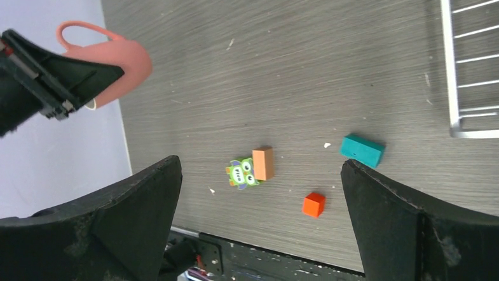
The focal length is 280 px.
**Question:** Tell me whether the teal block seen at x=360, y=150 is left or right of the handle seen at x=64, y=43 in the image.
**Answer:** right

**Question:** Hey, in this wrist-cam shot, is the teal block seen at x=360, y=150 down or up from the handle seen at x=64, y=43?
**Answer:** down

